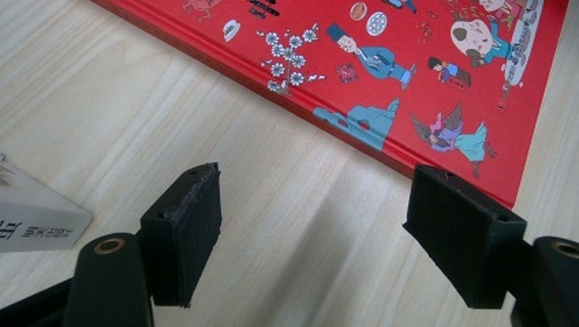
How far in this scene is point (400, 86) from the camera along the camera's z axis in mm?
151

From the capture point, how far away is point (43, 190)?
116 mm

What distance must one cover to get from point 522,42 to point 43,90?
0.831ft

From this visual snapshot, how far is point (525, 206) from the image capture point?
15.4 cm

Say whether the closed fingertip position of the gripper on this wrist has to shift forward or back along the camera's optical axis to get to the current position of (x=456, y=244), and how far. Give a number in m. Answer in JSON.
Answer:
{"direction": "back", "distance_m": 0.037}

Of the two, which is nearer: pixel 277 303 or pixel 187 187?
pixel 187 187

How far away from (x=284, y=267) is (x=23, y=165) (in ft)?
0.39

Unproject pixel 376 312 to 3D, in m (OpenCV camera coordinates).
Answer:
(0.038, 0.066, 0.130)

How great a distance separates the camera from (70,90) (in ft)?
0.45

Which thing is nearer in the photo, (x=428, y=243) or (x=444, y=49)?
(x=428, y=243)

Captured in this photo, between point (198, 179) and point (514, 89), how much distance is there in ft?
0.57

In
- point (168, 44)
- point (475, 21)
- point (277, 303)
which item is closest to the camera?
point (277, 303)

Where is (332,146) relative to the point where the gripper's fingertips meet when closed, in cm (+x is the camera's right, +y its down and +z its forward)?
(1.2, -1.6, 3.4)

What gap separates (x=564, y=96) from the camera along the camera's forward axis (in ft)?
0.58

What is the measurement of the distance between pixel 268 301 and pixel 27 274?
0.311ft

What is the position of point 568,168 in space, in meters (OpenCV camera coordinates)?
(0.155, 0.003, 0.164)

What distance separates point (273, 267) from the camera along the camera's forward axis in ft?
0.42

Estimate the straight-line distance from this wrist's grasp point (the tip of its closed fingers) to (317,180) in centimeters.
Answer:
2.9

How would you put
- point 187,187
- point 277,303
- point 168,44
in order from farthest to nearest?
point 168,44
point 277,303
point 187,187

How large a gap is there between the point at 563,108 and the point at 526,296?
0.17 metres

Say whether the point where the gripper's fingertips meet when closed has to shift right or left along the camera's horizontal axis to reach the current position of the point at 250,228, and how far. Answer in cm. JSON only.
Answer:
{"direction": "left", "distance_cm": 2.7}

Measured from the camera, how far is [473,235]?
71 millimetres

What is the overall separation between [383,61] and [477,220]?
10.6 centimetres

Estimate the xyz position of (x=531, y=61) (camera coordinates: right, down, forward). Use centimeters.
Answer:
(13.8, -5.8, 16.8)

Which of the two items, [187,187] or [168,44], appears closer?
[187,187]

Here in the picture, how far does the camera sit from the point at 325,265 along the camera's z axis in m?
0.13

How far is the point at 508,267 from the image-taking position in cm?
6.8
